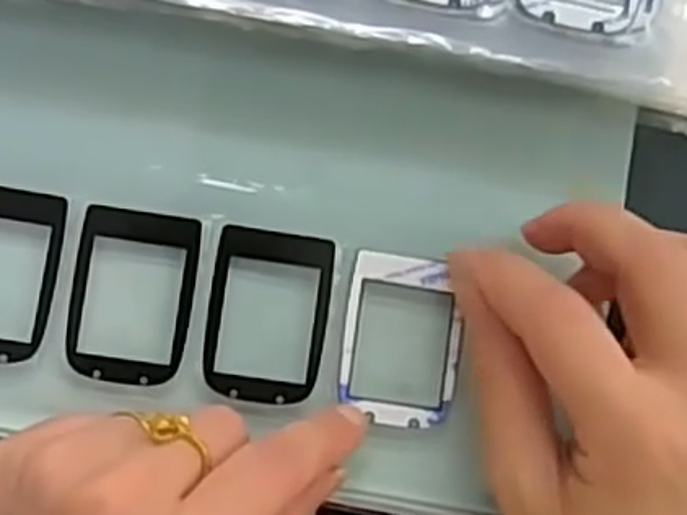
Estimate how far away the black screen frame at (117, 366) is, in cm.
30.1
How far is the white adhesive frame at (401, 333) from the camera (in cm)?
30.5
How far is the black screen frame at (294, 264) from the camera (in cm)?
30.4
